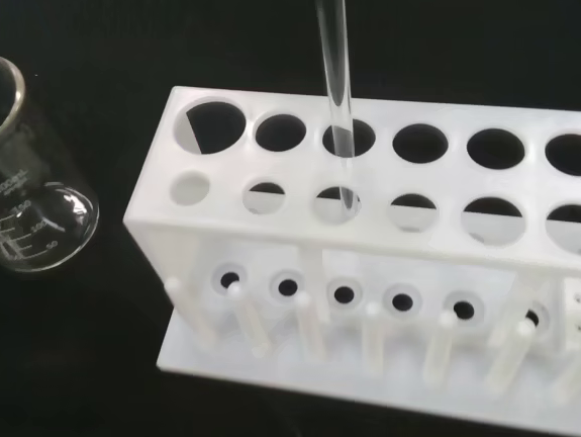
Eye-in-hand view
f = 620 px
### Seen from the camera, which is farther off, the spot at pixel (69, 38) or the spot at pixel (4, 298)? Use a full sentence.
Between the spot at pixel (69, 38) and the spot at pixel (4, 298), the greater distance from the camera belongs to the spot at pixel (69, 38).

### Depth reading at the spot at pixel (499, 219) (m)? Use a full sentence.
From the viewpoint of this photo, the spot at pixel (499, 219) is 0.319 m away.

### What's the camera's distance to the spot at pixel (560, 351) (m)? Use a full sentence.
The scene depth at the spot at pixel (560, 351) is 0.274 m.

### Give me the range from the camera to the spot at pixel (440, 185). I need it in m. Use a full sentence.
From where the picture was taken, the spot at pixel (440, 185) is about 0.231 m away.

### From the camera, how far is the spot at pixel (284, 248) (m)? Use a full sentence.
From the lens, the spot at pixel (284, 248) is about 0.319 m away.

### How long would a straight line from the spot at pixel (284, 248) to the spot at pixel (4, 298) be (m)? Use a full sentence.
The distance of the spot at pixel (284, 248) from the spot at pixel (4, 298) is about 0.150 m.

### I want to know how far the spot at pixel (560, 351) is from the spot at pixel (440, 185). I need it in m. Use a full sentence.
distance from the spot at pixel (560, 351) to the spot at pixel (440, 185) is roughly 0.103 m

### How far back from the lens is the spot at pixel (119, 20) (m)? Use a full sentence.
From the lens, the spot at pixel (119, 20) is about 0.435 m away.

